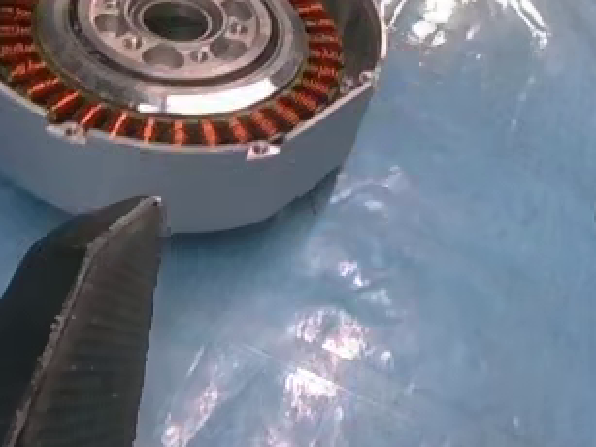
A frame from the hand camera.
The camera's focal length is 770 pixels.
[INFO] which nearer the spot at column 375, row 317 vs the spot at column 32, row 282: The spot at column 32, row 282.
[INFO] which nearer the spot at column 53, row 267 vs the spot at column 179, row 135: The spot at column 53, row 267.
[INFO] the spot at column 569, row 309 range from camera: 167 mm.
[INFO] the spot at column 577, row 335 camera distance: 163 mm.
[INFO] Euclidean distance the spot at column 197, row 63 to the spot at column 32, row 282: 86 mm.
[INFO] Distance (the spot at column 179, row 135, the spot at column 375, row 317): 54 mm.
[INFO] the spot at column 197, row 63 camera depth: 153 mm.
